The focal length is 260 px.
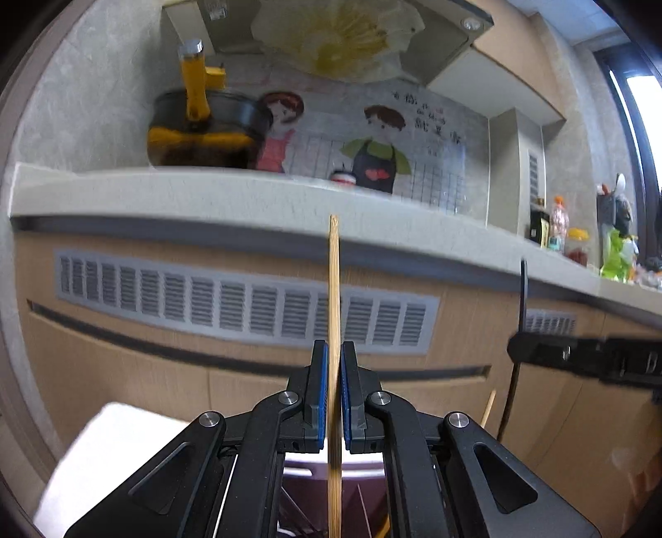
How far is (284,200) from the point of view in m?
0.25

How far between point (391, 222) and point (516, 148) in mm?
950

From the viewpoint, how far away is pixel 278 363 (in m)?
0.30

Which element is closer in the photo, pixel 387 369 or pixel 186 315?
pixel 186 315

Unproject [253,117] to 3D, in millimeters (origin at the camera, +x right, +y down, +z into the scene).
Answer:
(-166, -340, 438)

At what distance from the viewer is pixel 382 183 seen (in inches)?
33.49

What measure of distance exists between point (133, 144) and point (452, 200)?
1.20m

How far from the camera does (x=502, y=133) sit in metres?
0.80

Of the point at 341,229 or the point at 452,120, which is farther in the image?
the point at 452,120

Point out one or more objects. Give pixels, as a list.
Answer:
- chopstick (333, 289)
- range hood (332, 37)

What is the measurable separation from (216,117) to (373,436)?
1.728 feet

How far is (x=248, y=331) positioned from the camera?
285 mm

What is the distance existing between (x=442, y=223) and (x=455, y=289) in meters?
0.10

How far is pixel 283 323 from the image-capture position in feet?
0.95

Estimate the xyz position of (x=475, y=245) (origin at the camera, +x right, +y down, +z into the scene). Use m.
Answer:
(0.185, -0.044, 0.289)

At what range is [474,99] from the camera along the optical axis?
76.8cm

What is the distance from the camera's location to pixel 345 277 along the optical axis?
0.965ft

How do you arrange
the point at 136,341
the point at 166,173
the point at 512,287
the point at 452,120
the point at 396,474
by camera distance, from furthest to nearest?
the point at 452,120 → the point at 512,287 → the point at 136,341 → the point at 166,173 → the point at 396,474
